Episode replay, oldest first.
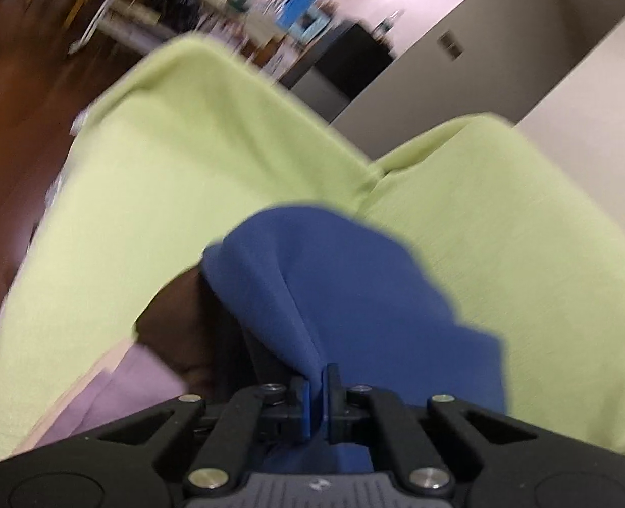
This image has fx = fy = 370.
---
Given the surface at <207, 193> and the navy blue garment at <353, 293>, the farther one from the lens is the surface at <207, 193>.
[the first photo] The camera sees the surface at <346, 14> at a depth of 247.3 cm.
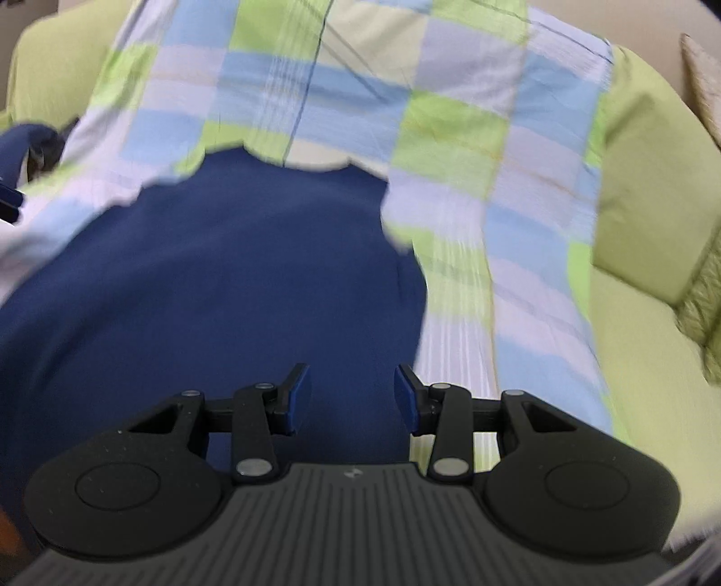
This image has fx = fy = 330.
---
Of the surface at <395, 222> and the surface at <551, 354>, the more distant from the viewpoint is the surface at <395, 222>.
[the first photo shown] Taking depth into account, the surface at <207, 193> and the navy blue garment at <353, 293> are 33.8 cm apart.
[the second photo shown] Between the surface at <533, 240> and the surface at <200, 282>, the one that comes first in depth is the surface at <200, 282>.
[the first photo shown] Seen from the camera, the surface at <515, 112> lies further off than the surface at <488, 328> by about 153.5 cm.
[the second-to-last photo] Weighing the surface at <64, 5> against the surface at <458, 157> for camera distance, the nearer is the surface at <458, 157>.
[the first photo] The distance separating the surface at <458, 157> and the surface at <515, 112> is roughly 180.1 cm.
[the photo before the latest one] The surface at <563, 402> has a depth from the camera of 38.3 cm.
